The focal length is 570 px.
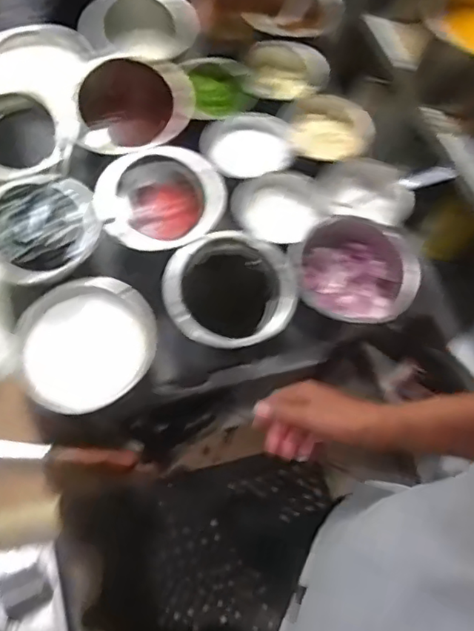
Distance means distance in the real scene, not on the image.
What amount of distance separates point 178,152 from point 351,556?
55.3 cm

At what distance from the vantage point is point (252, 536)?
143.7 cm

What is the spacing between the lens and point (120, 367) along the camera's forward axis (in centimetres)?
73.3

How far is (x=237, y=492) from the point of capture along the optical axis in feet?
4.791

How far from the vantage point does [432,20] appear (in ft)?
3.045

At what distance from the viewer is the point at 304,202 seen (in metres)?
0.852

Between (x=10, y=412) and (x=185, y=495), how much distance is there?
2.581ft

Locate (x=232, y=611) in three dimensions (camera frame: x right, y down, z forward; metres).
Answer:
(-0.021, 0.676, 1.355)

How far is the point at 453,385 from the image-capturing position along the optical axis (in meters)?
1.313

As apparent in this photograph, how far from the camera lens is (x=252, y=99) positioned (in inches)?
34.42

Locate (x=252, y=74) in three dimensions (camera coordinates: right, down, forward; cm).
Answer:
(2.0, -39.5, 91.9)

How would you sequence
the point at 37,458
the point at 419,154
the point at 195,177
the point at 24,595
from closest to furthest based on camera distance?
the point at 24,595, the point at 37,458, the point at 195,177, the point at 419,154

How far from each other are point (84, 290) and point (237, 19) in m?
0.496

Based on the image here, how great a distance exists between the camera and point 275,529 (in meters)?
1.446

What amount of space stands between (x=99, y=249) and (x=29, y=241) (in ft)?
0.309

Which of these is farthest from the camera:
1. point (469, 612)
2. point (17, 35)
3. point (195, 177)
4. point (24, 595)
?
point (17, 35)

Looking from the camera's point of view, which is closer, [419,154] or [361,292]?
[361,292]

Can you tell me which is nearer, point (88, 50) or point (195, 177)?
point (195, 177)

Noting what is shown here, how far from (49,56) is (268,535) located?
1.170 metres

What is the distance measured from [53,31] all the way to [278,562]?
124.9cm

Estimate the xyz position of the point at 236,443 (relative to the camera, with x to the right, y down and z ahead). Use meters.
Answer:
(-0.013, 0.322, 1.484)

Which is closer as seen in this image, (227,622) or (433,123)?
(433,123)

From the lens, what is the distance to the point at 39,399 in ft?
2.279
